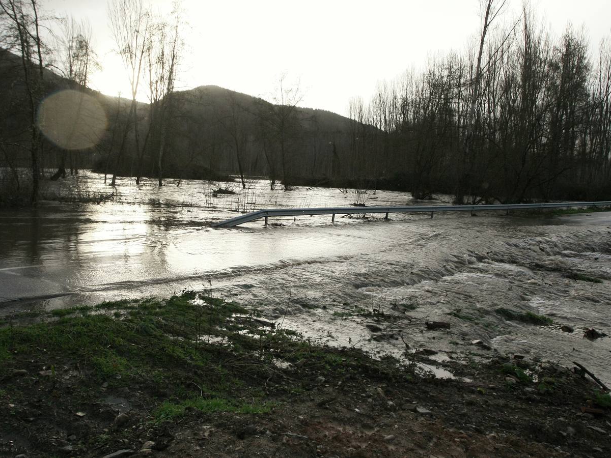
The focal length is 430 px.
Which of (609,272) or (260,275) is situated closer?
(260,275)

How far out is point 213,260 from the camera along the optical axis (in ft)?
30.3

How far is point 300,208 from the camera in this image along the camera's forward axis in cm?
1571

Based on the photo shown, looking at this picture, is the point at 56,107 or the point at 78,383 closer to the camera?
the point at 78,383

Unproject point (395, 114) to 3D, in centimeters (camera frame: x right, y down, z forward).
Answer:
(1462, -1848, 6930)

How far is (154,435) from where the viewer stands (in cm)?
318

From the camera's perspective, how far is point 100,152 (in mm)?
37925

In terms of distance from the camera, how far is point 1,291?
20.4ft

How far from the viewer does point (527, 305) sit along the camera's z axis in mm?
8256

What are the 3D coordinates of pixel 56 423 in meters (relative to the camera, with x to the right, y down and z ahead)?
(-1.85, 1.45, 3.21)

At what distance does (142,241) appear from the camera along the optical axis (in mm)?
10962

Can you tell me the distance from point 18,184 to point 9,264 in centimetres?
1087

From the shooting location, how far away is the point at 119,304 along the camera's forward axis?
19.2 feet

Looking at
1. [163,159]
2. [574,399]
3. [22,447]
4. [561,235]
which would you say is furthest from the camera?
[163,159]

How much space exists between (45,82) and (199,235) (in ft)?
41.8

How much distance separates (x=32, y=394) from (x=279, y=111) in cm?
4565

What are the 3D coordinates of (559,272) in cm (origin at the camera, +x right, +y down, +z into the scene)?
(697, 118, 1171)

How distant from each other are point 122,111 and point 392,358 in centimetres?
4213

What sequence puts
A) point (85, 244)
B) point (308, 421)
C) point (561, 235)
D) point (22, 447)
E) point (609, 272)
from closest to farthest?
1. point (22, 447)
2. point (308, 421)
3. point (85, 244)
4. point (609, 272)
5. point (561, 235)

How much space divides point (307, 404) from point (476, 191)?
31.7m

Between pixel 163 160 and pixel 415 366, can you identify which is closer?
pixel 415 366

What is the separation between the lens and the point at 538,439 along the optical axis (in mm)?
3573

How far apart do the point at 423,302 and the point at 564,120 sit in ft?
98.2
